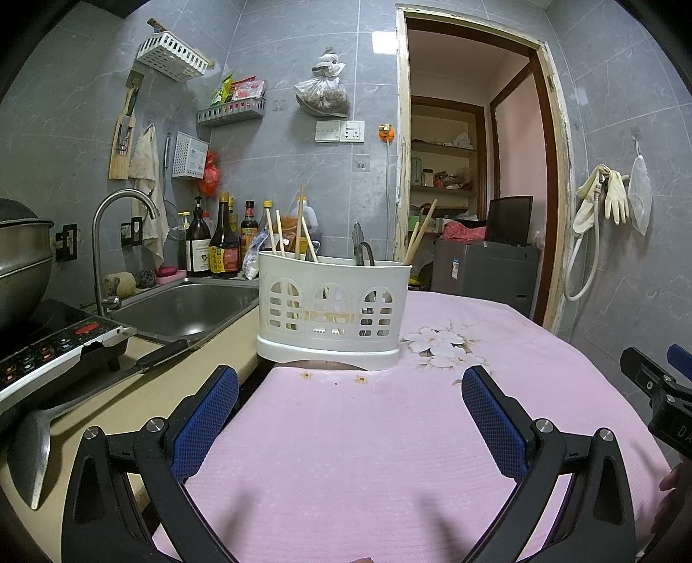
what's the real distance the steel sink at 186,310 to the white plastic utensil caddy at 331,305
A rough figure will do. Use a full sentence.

The direct distance between the steel sink at 186,310 and the white plastic utensil caddy at 331,305 works out to 24 inches.

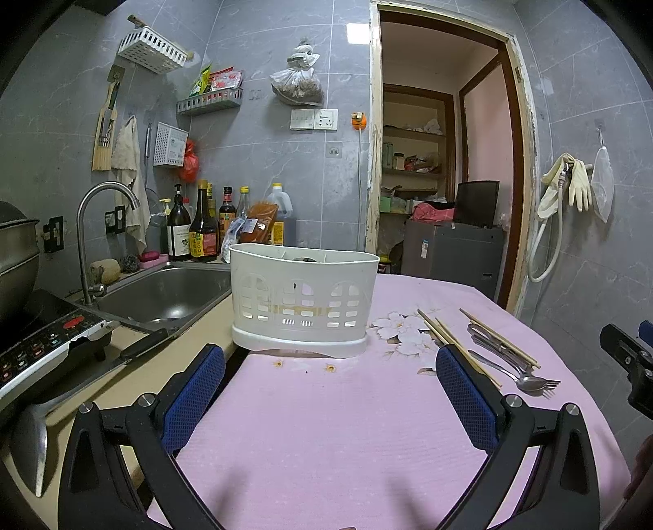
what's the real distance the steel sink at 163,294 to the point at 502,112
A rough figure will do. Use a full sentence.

The direct distance between the steel sink at 163,294 and the point at 502,112 works out to 77 inches.

